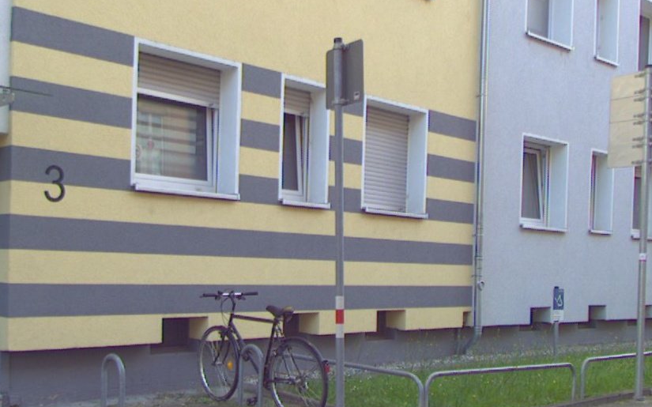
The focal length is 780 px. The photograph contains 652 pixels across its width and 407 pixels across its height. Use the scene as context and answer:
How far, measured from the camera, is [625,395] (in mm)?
8643

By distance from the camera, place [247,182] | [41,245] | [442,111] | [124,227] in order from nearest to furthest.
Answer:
1. [41,245]
2. [124,227]
3. [247,182]
4. [442,111]

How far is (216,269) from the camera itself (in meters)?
7.89

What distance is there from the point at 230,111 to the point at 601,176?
26.8 ft

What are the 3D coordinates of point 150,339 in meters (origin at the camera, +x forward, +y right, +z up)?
(7.26, -1.67, -1.24)

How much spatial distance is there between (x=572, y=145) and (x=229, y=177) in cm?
684

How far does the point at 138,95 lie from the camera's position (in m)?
7.84

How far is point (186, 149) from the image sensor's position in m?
8.27

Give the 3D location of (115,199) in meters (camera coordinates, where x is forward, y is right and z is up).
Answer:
(7.08, -1.93, 0.04)

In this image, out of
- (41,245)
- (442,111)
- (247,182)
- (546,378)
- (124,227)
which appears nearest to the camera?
(41,245)

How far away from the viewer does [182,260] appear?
24.9 ft

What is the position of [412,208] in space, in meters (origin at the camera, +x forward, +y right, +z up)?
(10.55, 1.12, -0.07)

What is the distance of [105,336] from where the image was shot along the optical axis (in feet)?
22.7

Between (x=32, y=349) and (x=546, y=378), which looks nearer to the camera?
(x=32, y=349)

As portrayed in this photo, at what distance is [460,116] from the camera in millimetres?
10951

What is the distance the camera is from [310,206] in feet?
29.3

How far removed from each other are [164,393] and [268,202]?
231 centimetres

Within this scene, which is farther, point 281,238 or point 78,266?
point 281,238

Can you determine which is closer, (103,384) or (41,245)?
(103,384)

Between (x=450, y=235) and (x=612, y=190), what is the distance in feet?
14.6

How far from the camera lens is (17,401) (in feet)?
21.1

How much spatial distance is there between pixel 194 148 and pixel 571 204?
6.93 metres

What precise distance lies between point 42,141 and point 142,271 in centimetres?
148
